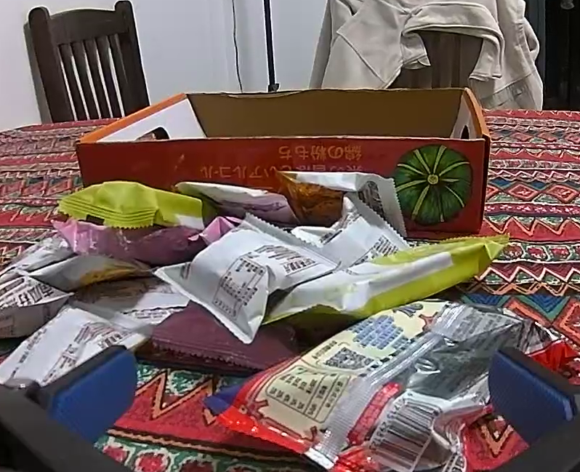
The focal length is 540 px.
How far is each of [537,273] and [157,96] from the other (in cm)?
138.0

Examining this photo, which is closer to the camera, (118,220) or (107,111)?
(118,220)

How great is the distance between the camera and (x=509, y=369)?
11.4cm

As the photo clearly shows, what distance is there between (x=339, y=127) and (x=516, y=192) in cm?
22.1

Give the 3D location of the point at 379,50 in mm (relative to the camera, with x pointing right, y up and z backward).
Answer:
(212, 447, -1240)

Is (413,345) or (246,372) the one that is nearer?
(413,345)

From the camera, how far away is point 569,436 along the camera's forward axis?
2.71 inches

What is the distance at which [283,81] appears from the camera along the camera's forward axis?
6.497 ft

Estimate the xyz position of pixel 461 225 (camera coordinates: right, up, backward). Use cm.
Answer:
(12.2, 0.7, -37.2)

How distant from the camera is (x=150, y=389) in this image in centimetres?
24.4

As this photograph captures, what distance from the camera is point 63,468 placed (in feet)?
0.209

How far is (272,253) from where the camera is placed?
10.13 inches

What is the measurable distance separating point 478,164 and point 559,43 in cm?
312.1

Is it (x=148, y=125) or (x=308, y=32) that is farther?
(x=308, y=32)

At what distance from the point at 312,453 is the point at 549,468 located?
11.7cm

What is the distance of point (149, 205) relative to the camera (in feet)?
0.877

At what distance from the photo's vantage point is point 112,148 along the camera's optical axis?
0.414 meters

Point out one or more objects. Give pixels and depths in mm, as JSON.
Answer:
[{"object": "red-edged packet", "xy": [386, 396], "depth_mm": 174}, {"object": "orange box", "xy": [283, 164], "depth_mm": 383}]
